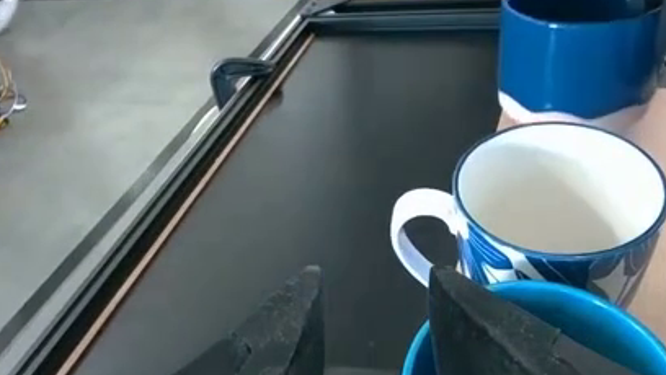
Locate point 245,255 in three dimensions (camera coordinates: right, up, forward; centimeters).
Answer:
(-7.2, -5.6, 43.4)

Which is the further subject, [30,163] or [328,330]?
[30,163]

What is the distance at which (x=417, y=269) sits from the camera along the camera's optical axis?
0.263m

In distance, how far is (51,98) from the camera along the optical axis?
275.8cm

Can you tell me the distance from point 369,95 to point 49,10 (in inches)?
160.24

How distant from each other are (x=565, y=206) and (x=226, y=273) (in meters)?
0.270

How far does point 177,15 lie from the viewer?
3296 millimetres

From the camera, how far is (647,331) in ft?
0.541

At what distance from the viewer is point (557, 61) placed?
0.329 m

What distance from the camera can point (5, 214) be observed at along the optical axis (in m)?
2.063

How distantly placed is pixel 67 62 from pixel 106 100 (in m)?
0.679

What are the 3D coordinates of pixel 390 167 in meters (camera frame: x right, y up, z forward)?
(0.053, 0.018, 0.482)

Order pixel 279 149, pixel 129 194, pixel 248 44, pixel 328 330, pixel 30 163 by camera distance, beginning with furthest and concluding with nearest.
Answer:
pixel 248 44
pixel 30 163
pixel 129 194
pixel 279 149
pixel 328 330

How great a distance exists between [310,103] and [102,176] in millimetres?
1794

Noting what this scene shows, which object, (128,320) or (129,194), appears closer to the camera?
(128,320)

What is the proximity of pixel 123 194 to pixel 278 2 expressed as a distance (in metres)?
1.683

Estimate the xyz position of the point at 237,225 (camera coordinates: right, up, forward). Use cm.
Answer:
(-8.4, -3.4, 46.4)

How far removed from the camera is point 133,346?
0.387 meters

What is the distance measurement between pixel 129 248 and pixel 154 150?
1.850 metres

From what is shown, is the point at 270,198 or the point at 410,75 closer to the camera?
the point at 270,198

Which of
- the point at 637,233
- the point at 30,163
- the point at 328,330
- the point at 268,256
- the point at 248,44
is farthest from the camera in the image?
the point at 248,44

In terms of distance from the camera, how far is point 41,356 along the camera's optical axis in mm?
379

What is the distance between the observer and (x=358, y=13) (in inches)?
28.36
